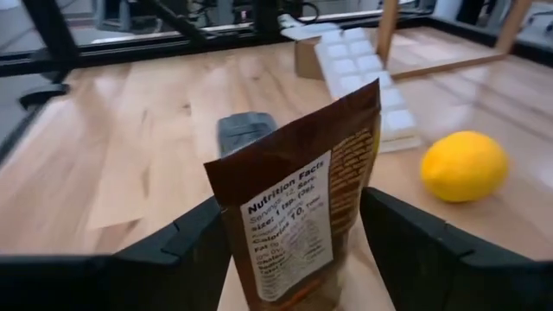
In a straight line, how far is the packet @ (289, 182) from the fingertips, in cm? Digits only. 2.7
